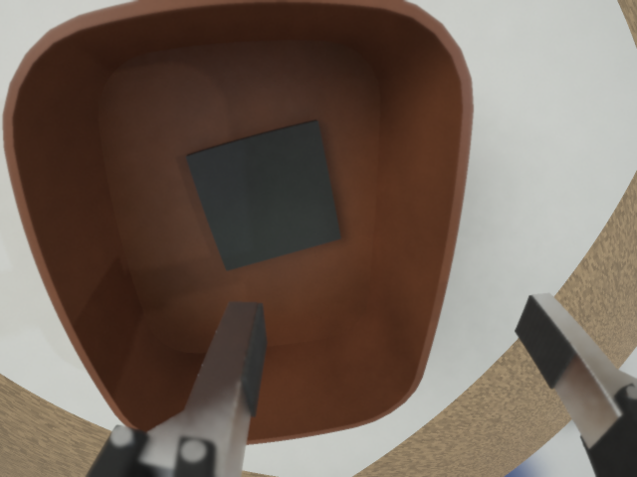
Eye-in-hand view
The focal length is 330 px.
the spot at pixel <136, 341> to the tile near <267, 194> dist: 0.098 metres
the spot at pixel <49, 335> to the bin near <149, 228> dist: 0.114 metres
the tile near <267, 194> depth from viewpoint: 0.140 metres
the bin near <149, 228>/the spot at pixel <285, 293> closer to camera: the bin near <149, 228>
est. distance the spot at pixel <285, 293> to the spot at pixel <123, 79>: 0.130 metres
